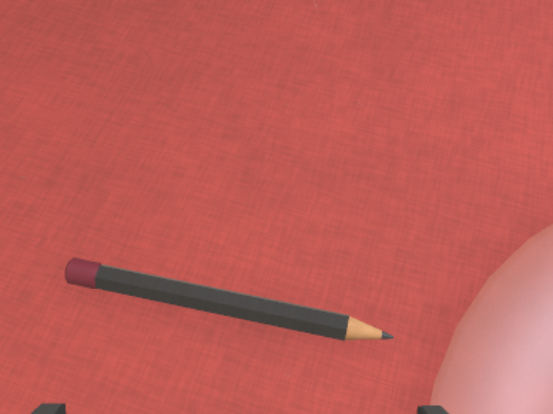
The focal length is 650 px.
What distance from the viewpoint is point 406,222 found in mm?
273

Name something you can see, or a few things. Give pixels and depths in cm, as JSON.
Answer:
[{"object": "pencil", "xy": [220, 300], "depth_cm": 24.2}]

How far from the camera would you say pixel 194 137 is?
295mm

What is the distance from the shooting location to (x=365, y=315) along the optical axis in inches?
9.87

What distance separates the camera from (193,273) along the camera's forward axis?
0.848 feet

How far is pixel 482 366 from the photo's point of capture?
22.5 centimetres

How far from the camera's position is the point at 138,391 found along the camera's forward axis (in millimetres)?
233

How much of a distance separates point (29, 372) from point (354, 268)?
0.426 feet

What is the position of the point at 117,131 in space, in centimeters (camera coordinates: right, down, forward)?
(-7.2, -3.4, 29.6)

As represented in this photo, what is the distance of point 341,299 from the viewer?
0.254 metres

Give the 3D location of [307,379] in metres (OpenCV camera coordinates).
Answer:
(0.011, 0.063, 0.237)

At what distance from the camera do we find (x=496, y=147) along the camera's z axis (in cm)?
29.5
